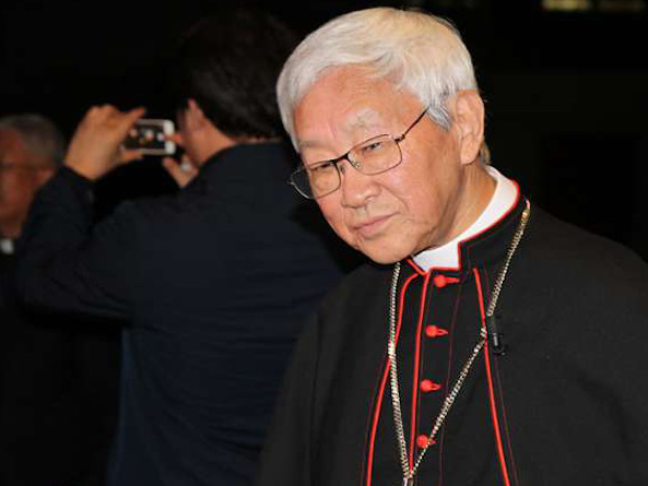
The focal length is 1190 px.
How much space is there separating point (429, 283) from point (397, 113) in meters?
0.41

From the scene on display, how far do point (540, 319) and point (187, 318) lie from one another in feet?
3.18

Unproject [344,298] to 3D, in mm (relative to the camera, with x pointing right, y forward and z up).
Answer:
(40, 2297, -107)

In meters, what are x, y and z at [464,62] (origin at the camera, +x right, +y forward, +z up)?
(0.23, 1.94, 0.29)

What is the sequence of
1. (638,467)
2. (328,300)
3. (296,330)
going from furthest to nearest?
1. (296,330)
2. (328,300)
3. (638,467)

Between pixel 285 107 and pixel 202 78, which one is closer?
pixel 285 107

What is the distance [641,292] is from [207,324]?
1.11 meters

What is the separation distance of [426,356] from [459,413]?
148mm

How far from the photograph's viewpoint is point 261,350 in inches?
107

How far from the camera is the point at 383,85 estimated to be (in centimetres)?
189

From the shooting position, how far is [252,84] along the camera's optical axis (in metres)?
2.73

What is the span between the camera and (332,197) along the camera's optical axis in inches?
76.8

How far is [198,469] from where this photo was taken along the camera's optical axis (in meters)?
2.63

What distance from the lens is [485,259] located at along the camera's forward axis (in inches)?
81.4

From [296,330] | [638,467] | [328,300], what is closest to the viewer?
[638,467]

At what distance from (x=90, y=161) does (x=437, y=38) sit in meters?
1.25

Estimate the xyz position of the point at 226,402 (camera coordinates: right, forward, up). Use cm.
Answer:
(-22, 266, -36)

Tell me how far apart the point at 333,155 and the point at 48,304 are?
1081 millimetres

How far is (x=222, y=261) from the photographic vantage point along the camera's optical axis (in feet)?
8.72

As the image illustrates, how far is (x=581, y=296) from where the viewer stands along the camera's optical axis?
191 cm

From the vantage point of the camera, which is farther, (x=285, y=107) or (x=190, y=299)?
(x=190, y=299)

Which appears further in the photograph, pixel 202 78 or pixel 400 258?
pixel 202 78

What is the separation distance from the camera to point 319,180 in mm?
1961
